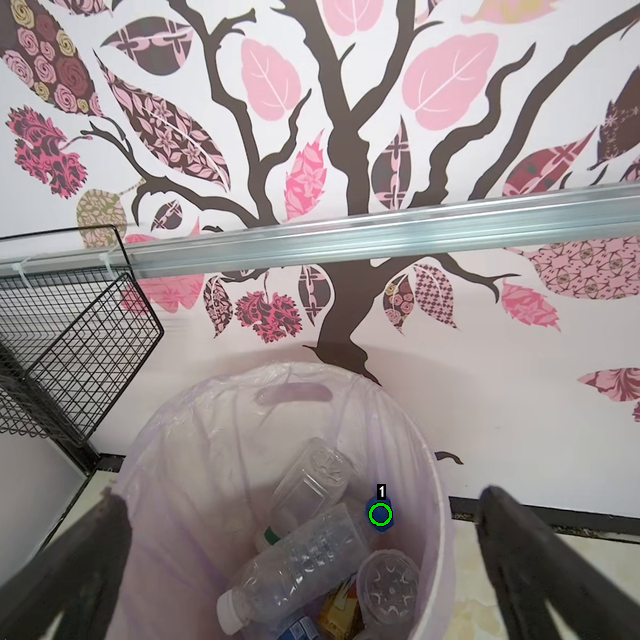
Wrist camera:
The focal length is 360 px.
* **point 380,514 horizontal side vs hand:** right
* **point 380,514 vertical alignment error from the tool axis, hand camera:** 281 mm down
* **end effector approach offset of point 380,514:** 192 mm
